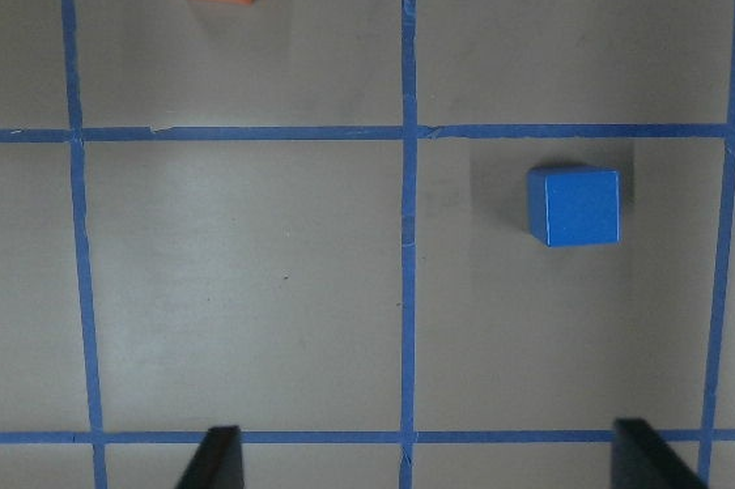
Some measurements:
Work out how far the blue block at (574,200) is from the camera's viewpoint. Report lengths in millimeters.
404
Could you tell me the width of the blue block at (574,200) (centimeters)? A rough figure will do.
6
